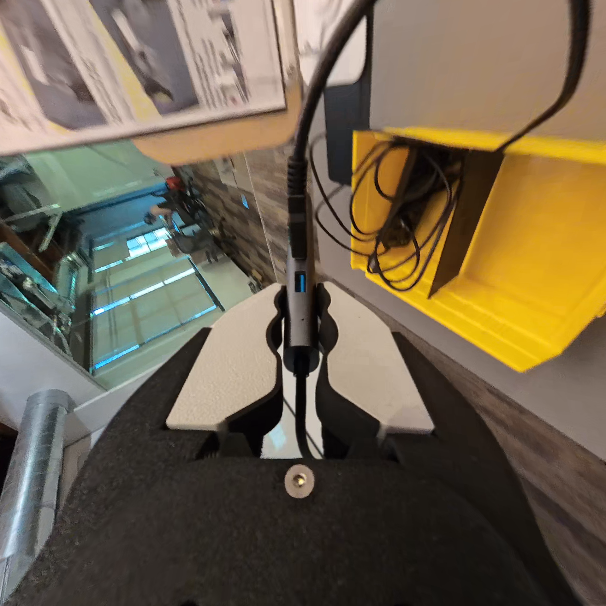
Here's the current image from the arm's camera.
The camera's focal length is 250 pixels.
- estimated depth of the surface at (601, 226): 25.4 centimetres
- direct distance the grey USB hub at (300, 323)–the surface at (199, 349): 4.2 centimetres
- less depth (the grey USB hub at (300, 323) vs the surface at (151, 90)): The grey USB hub at (300, 323)
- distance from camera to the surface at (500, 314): 33.8 centimetres
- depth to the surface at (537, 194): 28.3 centimetres
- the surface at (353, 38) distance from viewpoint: 37.1 centimetres
